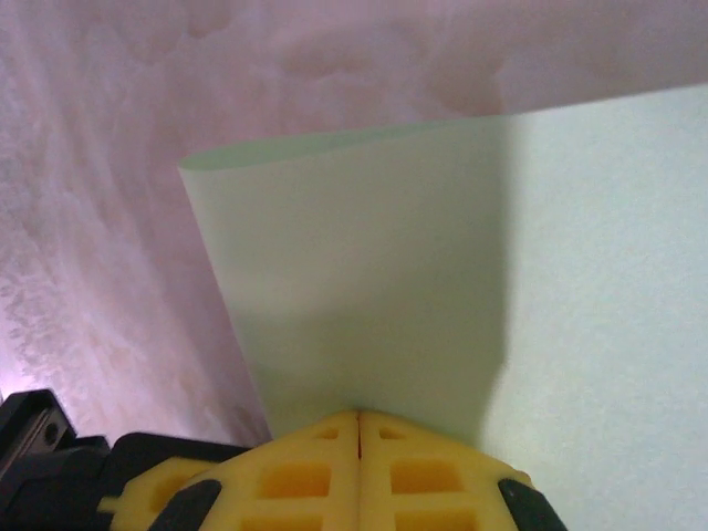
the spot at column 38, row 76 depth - 0.189m
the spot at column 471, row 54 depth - 0.066m
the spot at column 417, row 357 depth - 0.082m
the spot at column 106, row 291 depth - 0.196m
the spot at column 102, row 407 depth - 0.247m
